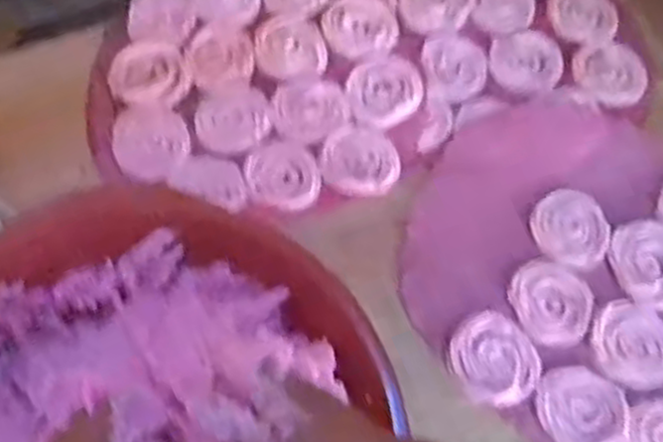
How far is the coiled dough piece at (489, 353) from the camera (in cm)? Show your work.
Edges: (466, 319), (523, 401)
True span ≈ 8.9 cm
Span in the image = √((523 - 466)² + (401 - 319)²) = 100 px
Focal length ≈ 780 px
Depth = focal length × true span / span in the image = 780 × 8.9 / 100 = 69.4 cm
